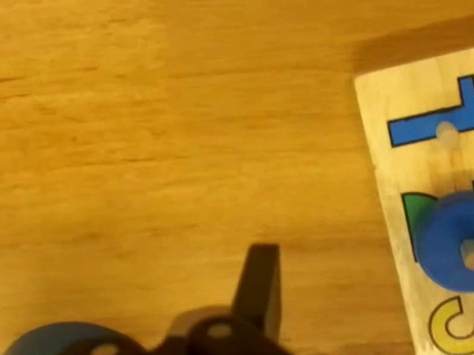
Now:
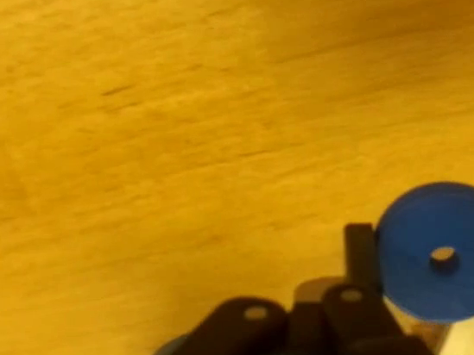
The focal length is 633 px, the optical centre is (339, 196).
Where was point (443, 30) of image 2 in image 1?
[334, 72]
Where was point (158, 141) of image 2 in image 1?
[44, 135]
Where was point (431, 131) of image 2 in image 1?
[313, 163]
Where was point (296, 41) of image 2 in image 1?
[193, 60]
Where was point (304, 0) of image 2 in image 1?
[205, 22]
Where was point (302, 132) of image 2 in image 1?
[190, 146]
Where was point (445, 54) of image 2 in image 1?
[334, 95]
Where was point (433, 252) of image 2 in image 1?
moved
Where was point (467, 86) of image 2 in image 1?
[350, 127]
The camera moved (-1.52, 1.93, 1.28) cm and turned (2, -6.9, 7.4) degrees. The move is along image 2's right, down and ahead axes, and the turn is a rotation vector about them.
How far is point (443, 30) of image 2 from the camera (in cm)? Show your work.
In image 1: (334, 72)
Lens distortion: small
With the camera's turn undone = (334, 72) rotated by (-2, 6.9, -7.4) degrees = (396, 91)
Shift in y = 91 - 30 = 61 px
Pixels from centre = 91 - 196 = -105 px
Depth = (focal length * move down - pixels from centre * move ahead) / shift = (633 * 1.93 - (-105) * 1.28) / 61 = (1221.69 - (-134.4)) / 61 = 1356.09 / 61 = 22.2 cm
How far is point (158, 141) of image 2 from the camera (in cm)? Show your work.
In image 1: (44, 135)
Lens distortion: small
With the camera's turn undone = (44, 135) rotated by (-2, 6.9, -7.4) degrees = (129, 191)
Shift in y = 191 - 141 = 50 px
Pixels from centre = 191 - 196 = -5 px
Depth = (focal length * move down - pixels from centre * move ahead) / shift = (633 * 1.93 - (-5) * 1.28) / 50 = (1221.69 - (-6.4)) / 50 = 1228.09 / 50 = 24.6 cm
